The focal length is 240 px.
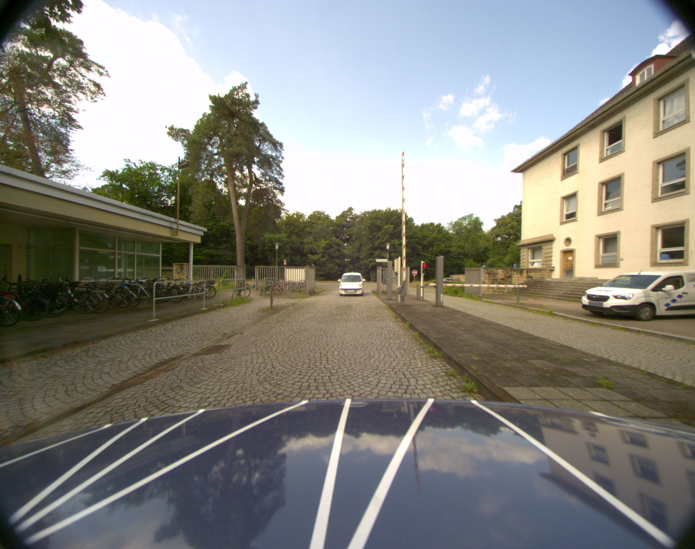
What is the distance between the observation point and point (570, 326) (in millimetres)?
9132

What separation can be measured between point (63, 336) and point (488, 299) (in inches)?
805

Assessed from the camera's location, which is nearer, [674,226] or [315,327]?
[315,327]

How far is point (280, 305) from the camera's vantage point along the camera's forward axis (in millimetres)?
13220

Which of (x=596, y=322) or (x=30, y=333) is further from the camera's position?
(x=596, y=322)

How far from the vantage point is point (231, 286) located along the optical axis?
20.7m

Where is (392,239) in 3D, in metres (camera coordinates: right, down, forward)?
(10.30, -8.90, 57.68)

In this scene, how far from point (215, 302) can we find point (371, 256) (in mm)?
50951

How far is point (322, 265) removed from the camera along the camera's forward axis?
60576 mm

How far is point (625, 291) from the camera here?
914cm

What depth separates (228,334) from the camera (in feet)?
23.6

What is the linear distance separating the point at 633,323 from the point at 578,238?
1179 centimetres

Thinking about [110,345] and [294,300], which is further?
[294,300]

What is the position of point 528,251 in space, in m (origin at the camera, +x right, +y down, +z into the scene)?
(16.84, -2.43, 22.87)

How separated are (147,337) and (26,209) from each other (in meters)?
4.33

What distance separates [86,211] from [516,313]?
16.8m

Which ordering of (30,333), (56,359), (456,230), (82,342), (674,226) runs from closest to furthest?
(56,359) < (82,342) < (30,333) < (674,226) < (456,230)

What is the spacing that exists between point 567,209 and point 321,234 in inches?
2018

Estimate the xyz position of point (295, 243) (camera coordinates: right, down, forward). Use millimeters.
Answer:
(-13805, -8681, 62653)

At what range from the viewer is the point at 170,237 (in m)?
10.9

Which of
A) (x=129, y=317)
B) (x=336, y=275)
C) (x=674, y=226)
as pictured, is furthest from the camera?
(x=336, y=275)

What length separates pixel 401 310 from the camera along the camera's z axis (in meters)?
10.0

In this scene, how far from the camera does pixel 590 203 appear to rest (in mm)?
16834
